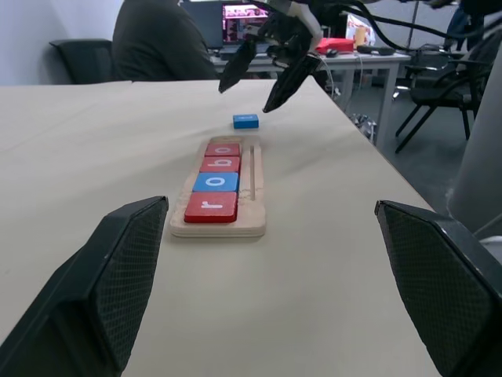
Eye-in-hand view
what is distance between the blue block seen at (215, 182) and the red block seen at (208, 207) 1.4 inches
